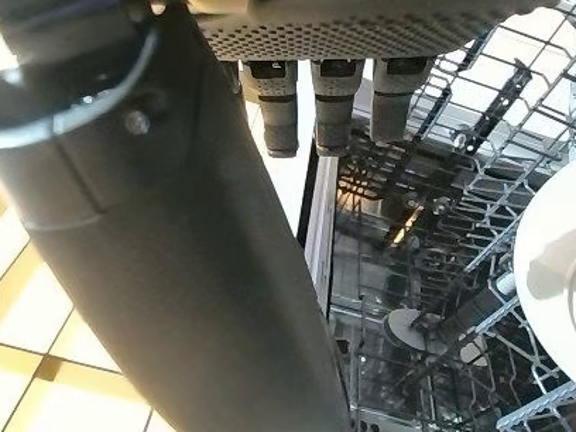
[INFO] camera-nearest of pixel 312,417 and pixel 168,137: Pixel 168,137
[INFO] pixel 205,304 observed depth: 6.1 centimeters
[INFO] farther from lens, pixel 319,417 or pixel 555,235: Pixel 555,235
[INFO] pixel 383,21 distance from lens: 6.7 centimeters
[INFO] camera depth of pixel 422,36: 7.5 centimeters
